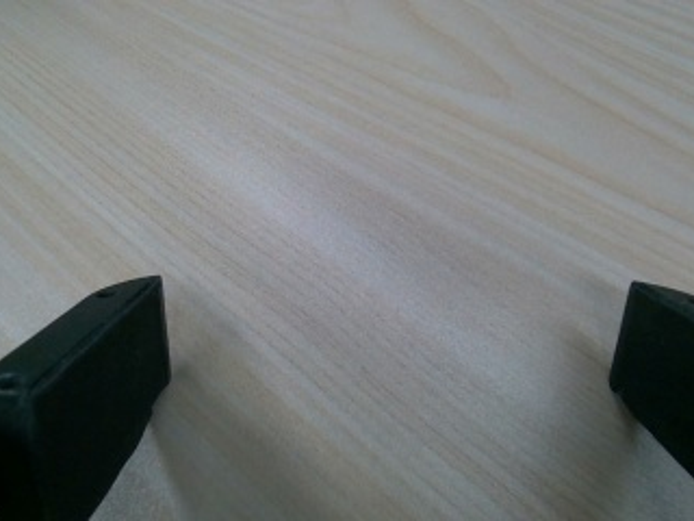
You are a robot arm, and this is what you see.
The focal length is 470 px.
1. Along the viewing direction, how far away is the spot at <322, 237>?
Approximately 114 millimetres.
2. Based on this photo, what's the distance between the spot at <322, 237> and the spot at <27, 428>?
Just about 72 millimetres.
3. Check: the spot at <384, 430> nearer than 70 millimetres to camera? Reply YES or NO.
NO.
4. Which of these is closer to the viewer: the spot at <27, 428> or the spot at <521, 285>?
The spot at <27, 428> is closer.
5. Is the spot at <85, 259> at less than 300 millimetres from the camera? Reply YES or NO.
YES.
